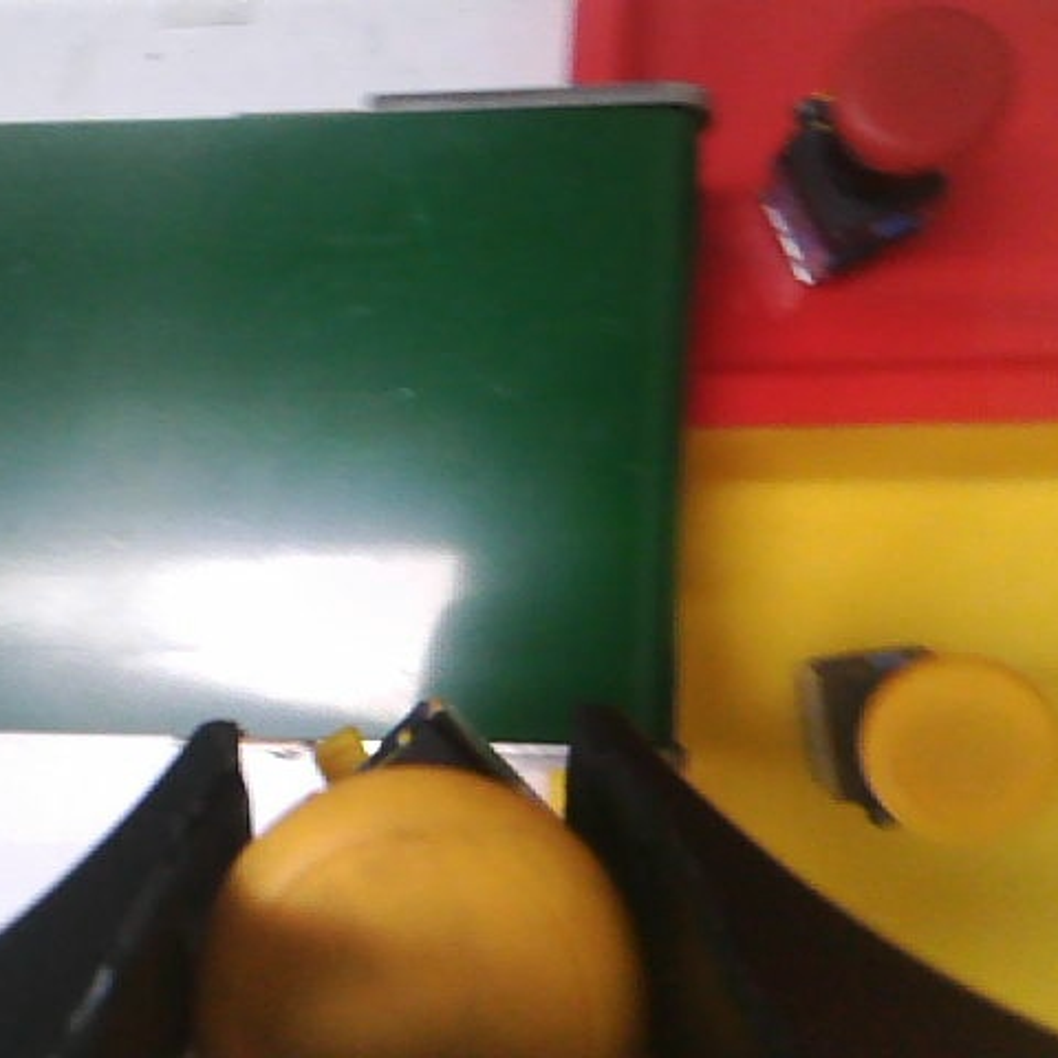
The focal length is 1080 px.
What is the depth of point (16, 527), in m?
0.256
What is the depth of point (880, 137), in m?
0.236
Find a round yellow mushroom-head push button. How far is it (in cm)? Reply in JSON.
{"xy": [962, 737], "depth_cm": 21.9}
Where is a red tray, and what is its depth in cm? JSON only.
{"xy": [981, 320], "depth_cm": 29.6}
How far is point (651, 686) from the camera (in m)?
0.236
